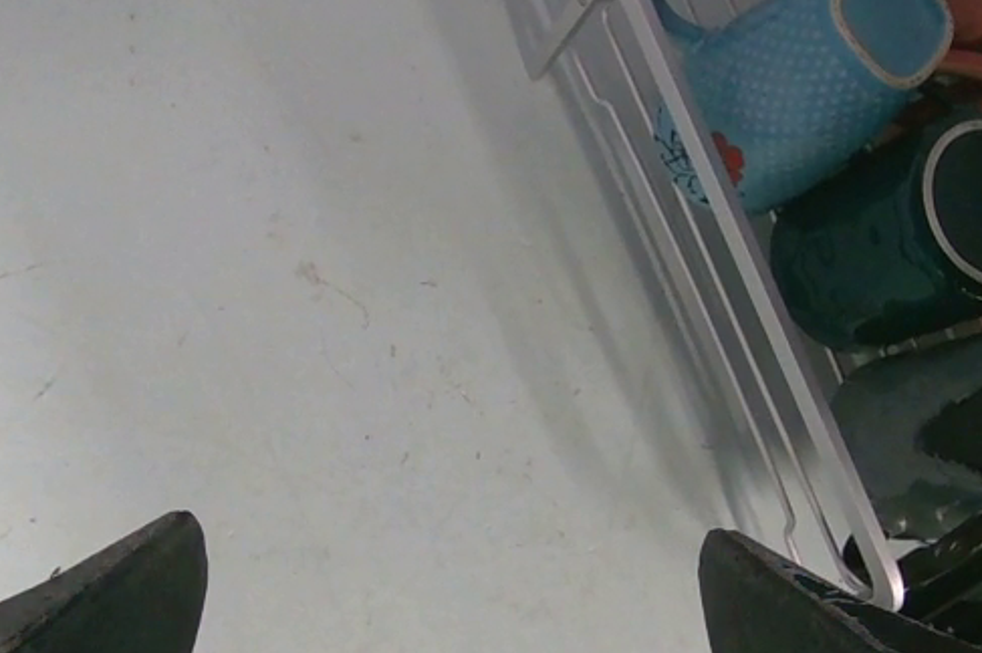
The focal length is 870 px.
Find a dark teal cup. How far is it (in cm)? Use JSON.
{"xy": [918, 242], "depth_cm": 33.9}
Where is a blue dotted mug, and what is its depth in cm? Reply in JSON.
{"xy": [805, 75], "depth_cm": 32.2}
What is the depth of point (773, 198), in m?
0.39
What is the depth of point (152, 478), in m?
0.37
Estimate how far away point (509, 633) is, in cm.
40.5
